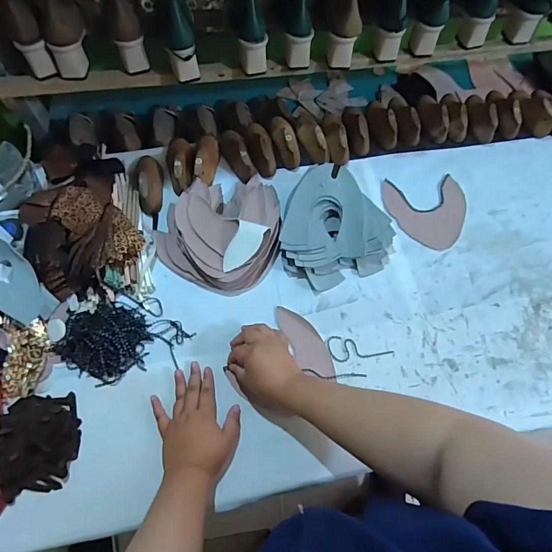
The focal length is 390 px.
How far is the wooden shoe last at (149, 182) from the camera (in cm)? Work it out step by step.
Edges: (149, 156), (149, 215)
Real span ≈ 11.8 cm
Apparent span = 215 − 156 = 59 px
Distance from the camera = focal length × real span ÷ apparent span = 390 × 11.8 ÷ 59 = 78.0 cm
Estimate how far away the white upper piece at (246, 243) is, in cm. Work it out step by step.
Edges: (248, 221), (226, 272)
Real span ≈ 9.6 cm
Apparent span = √((248 − 226)² + (272 − 221)²) = 56 px
Distance from the camera = focal length × real span ÷ apparent span = 390 × 9.6 ÷ 56 = 66.9 cm
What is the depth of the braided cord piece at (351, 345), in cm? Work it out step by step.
Edges: (326, 341), (392, 354)
Real span ≈ 11.6 cm
Apparent span = √((392 − 326)² + (354 − 341)²) = 67 px
Distance from the camera = focal length × real span ÷ apparent span = 390 × 11.6 ÷ 67 = 67.5 cm
